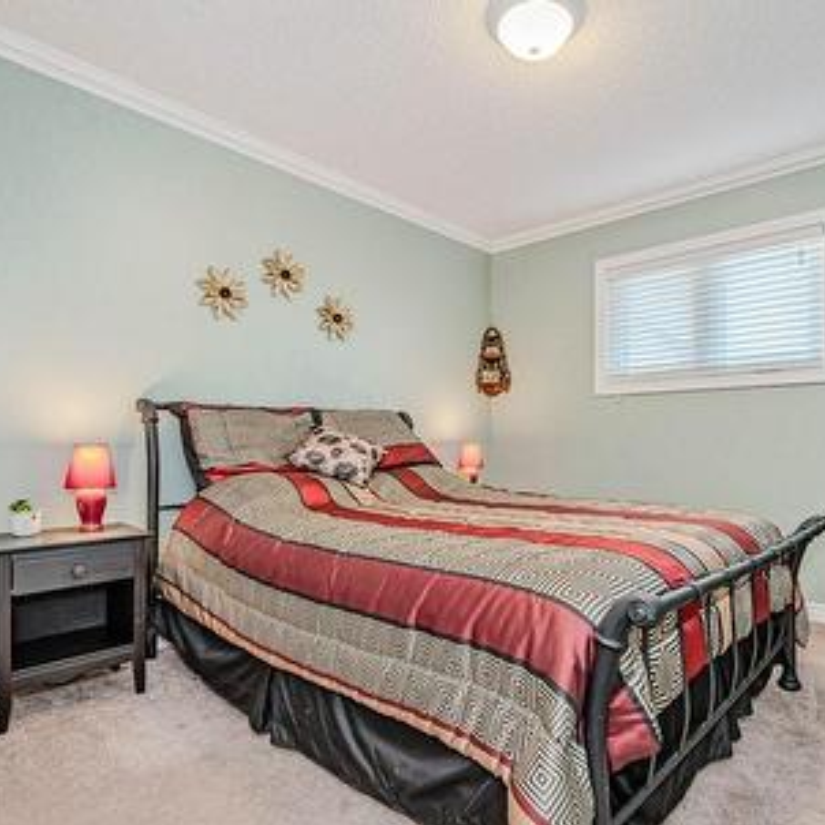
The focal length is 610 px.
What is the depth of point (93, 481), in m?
2.453
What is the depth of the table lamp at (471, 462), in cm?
433.6
